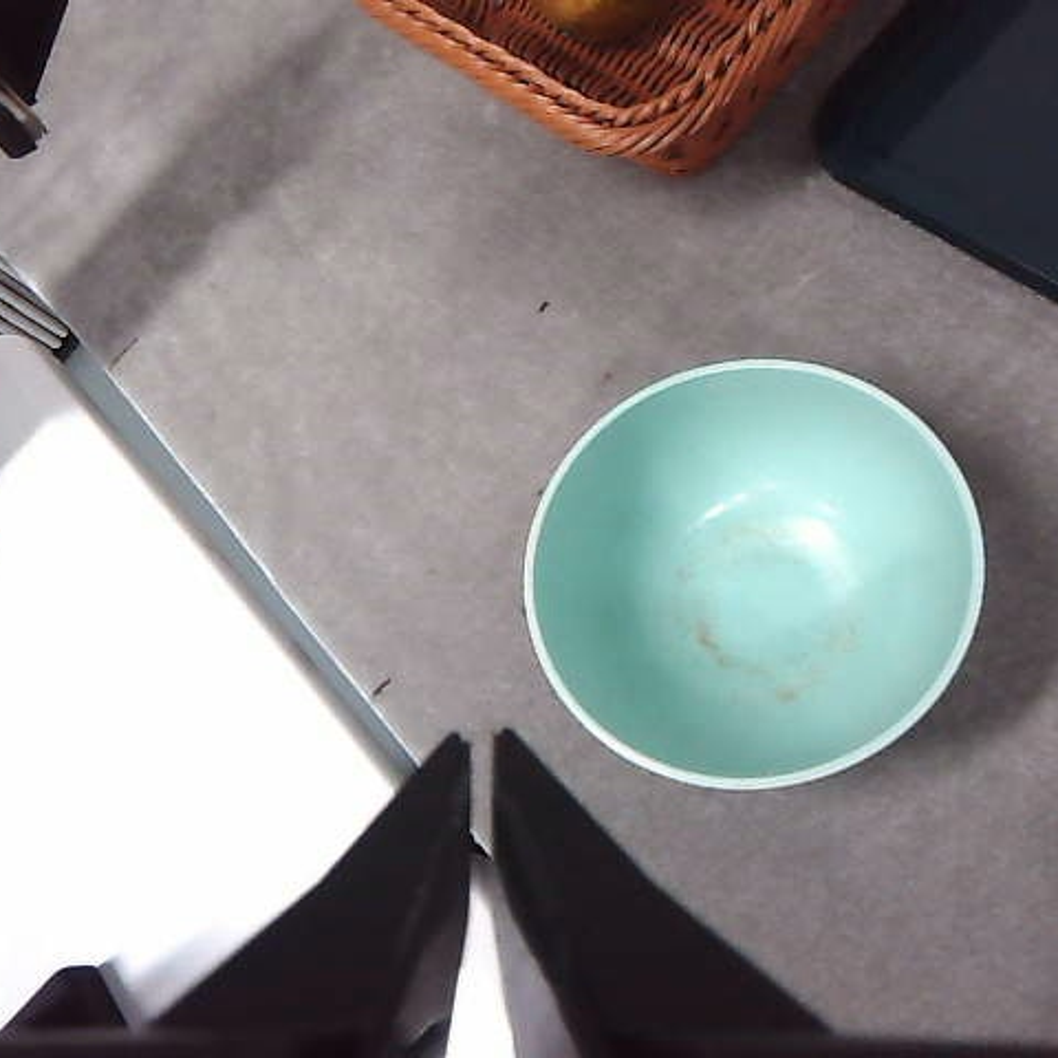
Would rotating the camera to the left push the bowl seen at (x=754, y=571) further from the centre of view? Yes.
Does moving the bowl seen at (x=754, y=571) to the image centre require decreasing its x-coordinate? Yes.
